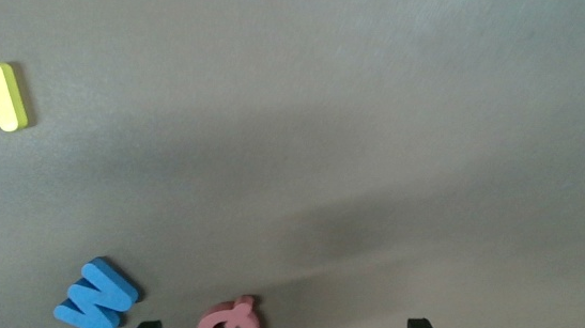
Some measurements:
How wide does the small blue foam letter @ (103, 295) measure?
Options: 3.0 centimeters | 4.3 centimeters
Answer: 3.0 centimeters
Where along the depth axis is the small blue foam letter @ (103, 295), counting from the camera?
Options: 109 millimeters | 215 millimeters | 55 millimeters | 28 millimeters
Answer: 215 millimeters
